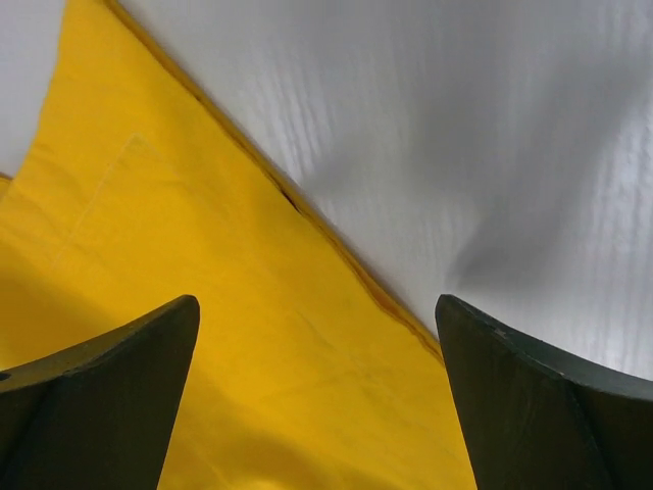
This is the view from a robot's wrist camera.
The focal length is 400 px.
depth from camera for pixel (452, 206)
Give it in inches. 5.3in
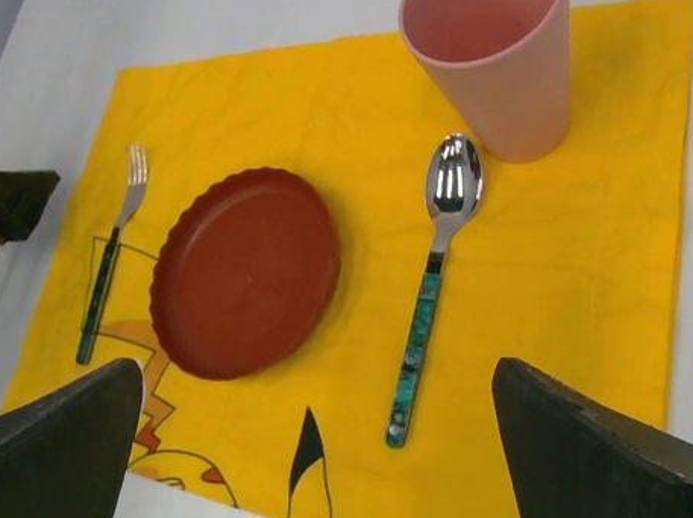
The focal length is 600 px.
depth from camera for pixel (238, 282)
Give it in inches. 18.6in
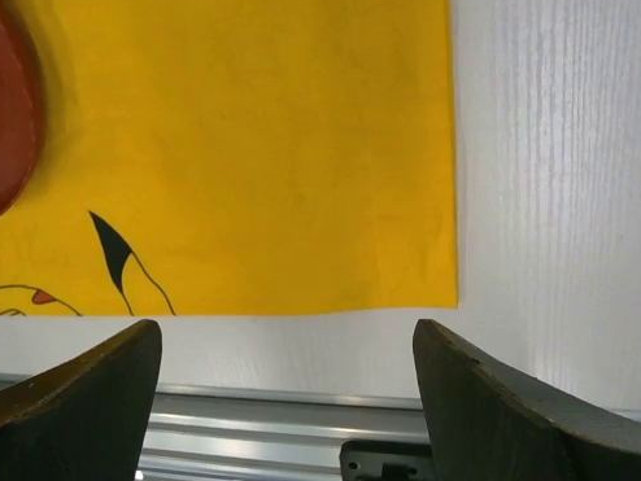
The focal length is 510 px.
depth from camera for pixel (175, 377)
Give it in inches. 14.3in
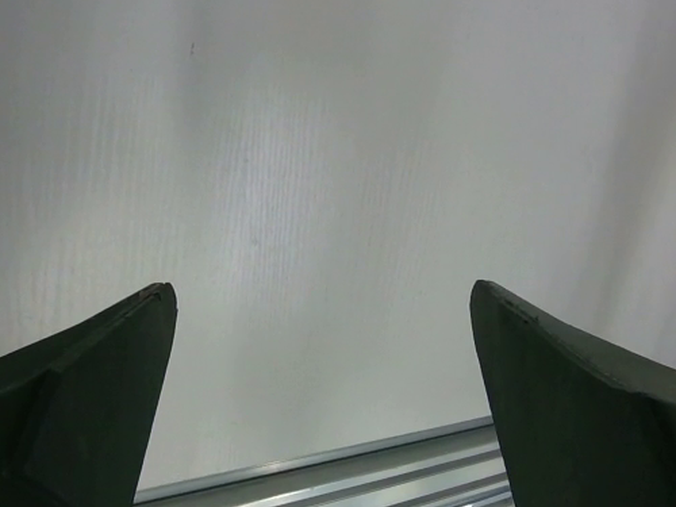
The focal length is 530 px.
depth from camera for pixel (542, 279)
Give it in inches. 18.6in
